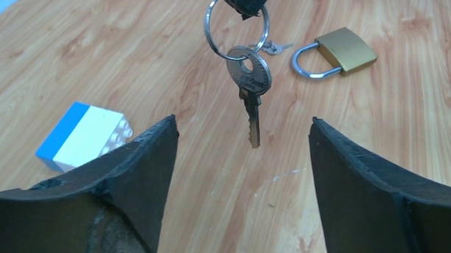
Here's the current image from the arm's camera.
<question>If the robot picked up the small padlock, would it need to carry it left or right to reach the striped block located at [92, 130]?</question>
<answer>Left</answer>
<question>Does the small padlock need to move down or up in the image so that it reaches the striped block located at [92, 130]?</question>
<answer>Down</answer>
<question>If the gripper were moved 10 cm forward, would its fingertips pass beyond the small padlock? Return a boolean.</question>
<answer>False</answer>
